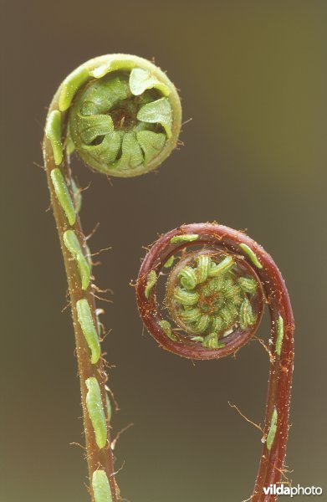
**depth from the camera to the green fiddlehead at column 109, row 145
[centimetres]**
9.5 cm

